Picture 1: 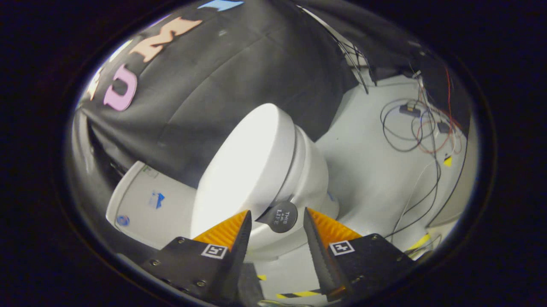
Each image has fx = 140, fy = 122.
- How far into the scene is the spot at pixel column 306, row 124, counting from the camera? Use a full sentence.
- The camera's distance to the spot at pixel column 306, row 124 comes out to 761 millimeters.
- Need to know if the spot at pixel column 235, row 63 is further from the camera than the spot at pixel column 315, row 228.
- Yes.
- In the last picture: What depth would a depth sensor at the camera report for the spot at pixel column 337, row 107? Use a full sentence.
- By my estimate, the spot at pixel column 337, row 107 is 822 millimeters from the camera.
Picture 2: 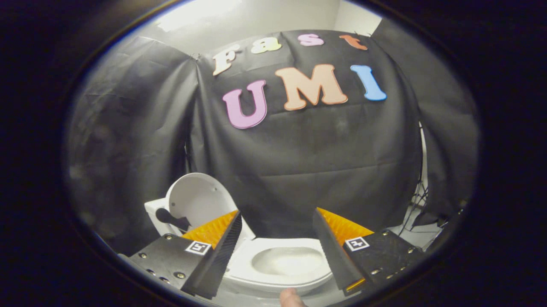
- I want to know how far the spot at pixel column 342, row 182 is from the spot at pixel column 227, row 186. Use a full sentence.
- A straight line from the spot at pixel column 342, row 182 to the spot at pixel column 227, row 186 would be 714 millimeters long.
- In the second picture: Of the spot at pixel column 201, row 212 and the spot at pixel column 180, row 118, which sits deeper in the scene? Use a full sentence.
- Of the spot at pixel column 201, row 212 and the spot at pixel column 180, row 118, the one sitting further away is the spot at pixel column 180, row 118.
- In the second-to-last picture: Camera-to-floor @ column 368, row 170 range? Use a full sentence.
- The floor @ column 368, row 170 appears at a camera distance of 496 millimeters.
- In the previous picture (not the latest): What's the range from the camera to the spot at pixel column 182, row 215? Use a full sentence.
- The distance from the camera to the spot at pixel column 182, row 215 is 360 millimeters.
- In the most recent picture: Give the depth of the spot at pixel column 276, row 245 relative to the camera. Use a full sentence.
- Seen from the camera, the spot at pixel column 276, row 245 lies at a depth of 467 millimeters.
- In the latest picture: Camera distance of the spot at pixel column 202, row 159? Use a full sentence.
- The image puts the spot at pixel column 202, row 159 at a depth of 816 millimeters.
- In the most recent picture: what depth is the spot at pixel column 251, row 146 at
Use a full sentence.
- The image puts the spot at pixel column 251, row 146 at a depth of 820 millimeters.
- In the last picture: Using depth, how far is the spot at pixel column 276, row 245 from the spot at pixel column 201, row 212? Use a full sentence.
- The segment joining the spot at pixel column 276, row 245 and the spot at pixel column 201, row 212 has a length of 334 millimeters.
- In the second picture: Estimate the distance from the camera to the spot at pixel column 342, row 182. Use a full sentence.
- In camera coordinates, the spot at pixel column 342, row 182 has a depth of 683 millimeters.
